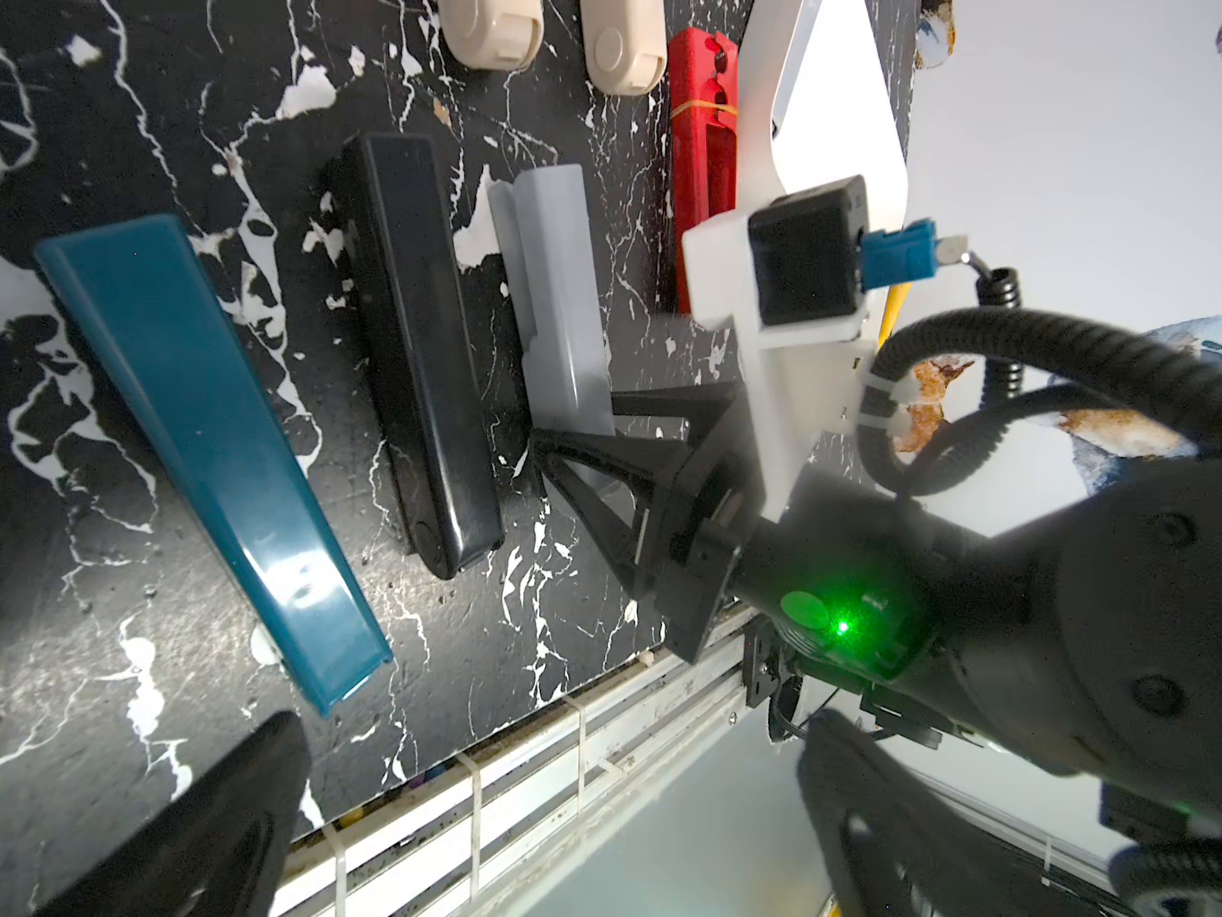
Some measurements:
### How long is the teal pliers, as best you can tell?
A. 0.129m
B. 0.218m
A.

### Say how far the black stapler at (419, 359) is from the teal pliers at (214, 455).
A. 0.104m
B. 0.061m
B.

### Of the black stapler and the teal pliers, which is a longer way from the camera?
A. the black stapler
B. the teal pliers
A.

